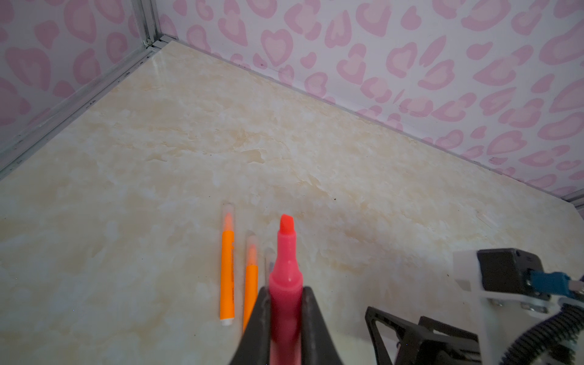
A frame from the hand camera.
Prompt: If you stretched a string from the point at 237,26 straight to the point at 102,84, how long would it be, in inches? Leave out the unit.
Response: 11.6

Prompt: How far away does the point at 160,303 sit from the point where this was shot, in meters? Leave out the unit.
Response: 0.222

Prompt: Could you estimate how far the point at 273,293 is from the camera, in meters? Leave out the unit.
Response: 0.082

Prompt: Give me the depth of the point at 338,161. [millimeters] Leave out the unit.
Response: 405

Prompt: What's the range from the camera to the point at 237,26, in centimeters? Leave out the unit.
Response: 45.1

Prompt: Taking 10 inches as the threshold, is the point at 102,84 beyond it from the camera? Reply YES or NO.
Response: YES

